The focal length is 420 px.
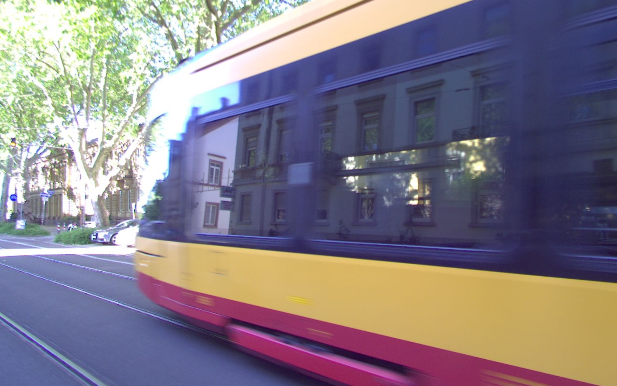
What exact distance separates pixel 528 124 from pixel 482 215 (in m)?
2.56

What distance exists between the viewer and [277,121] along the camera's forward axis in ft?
13.9

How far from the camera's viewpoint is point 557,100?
4170 mm

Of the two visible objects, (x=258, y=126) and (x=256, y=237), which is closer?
(x=256, y=237)

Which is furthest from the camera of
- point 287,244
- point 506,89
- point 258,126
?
point 506,89

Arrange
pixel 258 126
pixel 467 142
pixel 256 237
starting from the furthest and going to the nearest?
pixel 258 126, pixel 256 237, pixel 467 142

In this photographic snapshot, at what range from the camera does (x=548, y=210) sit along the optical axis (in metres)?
2.26

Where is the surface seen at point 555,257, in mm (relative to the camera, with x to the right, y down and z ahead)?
(1269, 321, 2139)

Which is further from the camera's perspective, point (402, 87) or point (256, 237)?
point (256, 237)

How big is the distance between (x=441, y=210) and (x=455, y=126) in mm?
511

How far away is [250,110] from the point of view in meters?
3.92

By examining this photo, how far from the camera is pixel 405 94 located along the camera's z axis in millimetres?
2758

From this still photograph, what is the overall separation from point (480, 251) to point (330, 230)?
136 centimetres

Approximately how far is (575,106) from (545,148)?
0.53m

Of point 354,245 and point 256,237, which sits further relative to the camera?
point 256,237

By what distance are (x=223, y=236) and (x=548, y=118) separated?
3551 mm

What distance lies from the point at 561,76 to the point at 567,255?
7.96ft

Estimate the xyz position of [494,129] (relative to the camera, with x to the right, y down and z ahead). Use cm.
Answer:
(107, -35, 243)

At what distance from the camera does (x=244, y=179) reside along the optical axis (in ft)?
12.9

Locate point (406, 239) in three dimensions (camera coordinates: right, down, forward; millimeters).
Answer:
(640, 295, 2723)

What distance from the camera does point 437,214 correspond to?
2618 millimetres

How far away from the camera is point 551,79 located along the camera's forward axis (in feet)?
12.9

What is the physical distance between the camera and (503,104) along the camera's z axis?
4476mm
